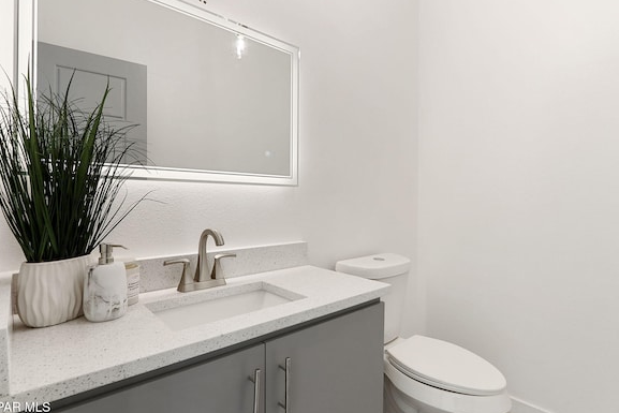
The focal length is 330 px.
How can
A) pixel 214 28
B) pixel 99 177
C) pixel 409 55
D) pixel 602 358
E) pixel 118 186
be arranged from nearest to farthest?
pixel 99 177
pixel 118 186
pixel 214 28
pixel 602 358
pixel 409 55

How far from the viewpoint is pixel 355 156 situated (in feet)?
5.54

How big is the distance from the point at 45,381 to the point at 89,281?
264 millimetres

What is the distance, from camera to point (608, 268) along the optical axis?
4.82 feet

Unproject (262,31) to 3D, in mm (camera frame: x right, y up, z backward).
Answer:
(-188, 702, -1317)

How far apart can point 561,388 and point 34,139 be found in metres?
2.27

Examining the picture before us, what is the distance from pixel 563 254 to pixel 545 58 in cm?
99

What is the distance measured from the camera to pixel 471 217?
1898 mm

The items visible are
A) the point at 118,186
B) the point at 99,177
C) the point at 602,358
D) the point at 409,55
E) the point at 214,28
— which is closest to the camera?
the point at 99,177

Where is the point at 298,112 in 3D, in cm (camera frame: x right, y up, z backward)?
(-4, 41, -144)

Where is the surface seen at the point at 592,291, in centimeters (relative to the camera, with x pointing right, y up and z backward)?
(132, -39, -151)

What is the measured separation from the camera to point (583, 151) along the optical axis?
5.03ft

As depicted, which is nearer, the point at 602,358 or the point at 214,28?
the point at 214,28

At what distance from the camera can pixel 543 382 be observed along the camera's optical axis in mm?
1651

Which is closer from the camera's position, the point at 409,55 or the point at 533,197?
the point at 533,197

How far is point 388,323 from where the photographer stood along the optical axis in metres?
1.54

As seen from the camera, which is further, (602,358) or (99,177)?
(602,358)

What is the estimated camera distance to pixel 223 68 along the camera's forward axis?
1226 mm

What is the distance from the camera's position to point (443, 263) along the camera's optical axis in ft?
6.62

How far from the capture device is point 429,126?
2075 mm

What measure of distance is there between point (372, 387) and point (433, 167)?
4.62 feet

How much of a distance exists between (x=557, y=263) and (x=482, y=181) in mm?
545

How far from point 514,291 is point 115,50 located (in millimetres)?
2054
